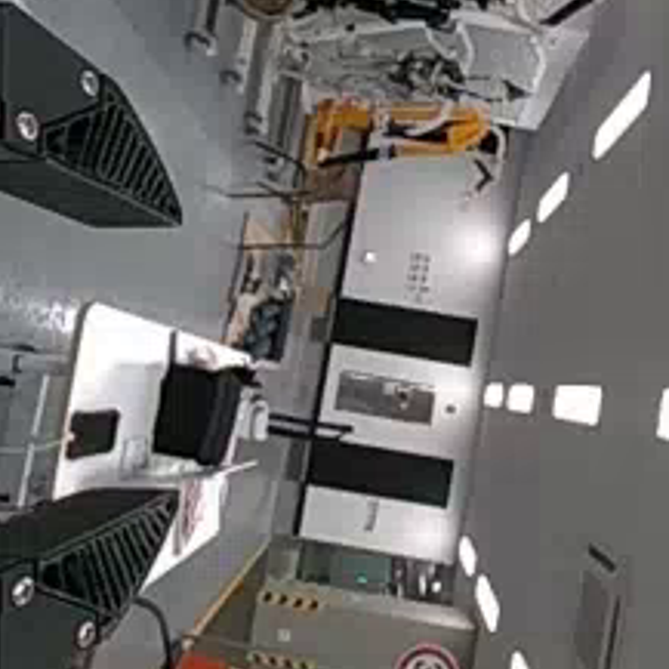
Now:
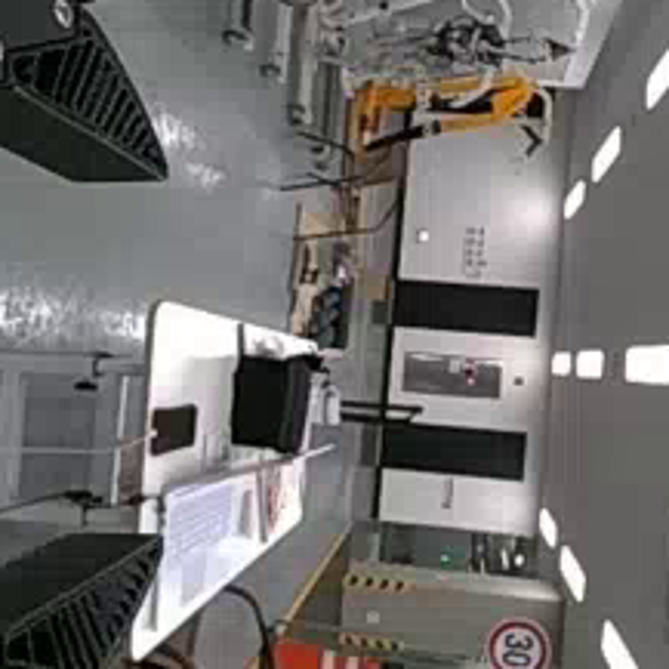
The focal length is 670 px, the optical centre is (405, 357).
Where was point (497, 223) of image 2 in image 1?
[443, 251]
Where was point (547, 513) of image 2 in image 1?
[468, 541]
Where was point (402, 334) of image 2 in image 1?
[339, 352]
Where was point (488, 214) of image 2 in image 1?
[435, 242]
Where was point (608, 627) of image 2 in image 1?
[518, 659]
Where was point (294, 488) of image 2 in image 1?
[213, 502]
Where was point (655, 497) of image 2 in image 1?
[571, 534]
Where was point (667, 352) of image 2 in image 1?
[594, 394]
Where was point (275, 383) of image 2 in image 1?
[203, 395]
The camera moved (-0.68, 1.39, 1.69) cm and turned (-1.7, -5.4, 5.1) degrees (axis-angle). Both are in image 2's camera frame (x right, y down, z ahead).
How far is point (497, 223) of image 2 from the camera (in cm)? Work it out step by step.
Same point in image 1: (443, 251)
Lens distortion: small
Without the rotation = (443, 251) rotated by (1.7, 5.4, -5.1) degrees = (497, 224)
Disparity in y = 224 − 223 = 1 px, too small to triangulate
Depth ≈ 912.9 cm
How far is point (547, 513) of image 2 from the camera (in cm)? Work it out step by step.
Same point in image 1: (468, 541)
Lens distortion: small
Without the rotation = (468, 541) rotated by (1.7, 5.4, -5.1) degrees = (547, 513)
Disparity in x = 547 − 547 = 0 px, too small to triangulate
Depth ≈ 881.5 cm
